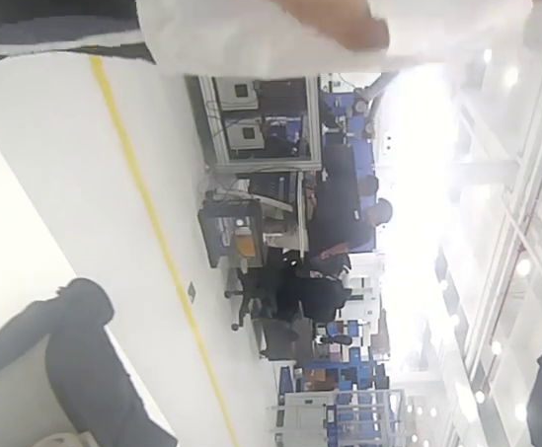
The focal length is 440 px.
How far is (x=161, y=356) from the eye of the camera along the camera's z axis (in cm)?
246.6

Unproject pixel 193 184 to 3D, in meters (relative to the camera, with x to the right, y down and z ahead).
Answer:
(-0.493, -0.215, 3.238)

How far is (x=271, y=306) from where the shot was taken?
13.616 feet

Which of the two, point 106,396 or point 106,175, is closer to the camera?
point 106,396

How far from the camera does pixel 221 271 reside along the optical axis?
369.3 cm

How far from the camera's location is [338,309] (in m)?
4.201

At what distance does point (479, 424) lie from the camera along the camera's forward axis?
595.8 centimetres

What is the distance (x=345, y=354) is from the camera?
594.3 centimetres

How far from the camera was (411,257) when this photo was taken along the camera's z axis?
20.679 feet

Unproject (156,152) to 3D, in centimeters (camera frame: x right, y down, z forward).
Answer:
(-59.7, -34.2, 270.3)

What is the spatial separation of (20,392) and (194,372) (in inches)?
120.30

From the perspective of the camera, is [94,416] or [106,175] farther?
[106,175]

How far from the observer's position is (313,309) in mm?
4149

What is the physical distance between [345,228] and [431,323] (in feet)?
11.729

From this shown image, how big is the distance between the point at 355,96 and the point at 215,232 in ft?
6.991

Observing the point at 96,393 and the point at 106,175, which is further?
the point at 106,175

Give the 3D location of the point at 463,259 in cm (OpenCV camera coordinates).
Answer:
(296.7, 56.6, 636.2)

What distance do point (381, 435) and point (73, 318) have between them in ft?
20.671

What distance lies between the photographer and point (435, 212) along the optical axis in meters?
6.195

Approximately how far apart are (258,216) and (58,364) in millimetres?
3226

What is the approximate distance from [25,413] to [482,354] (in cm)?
726.5
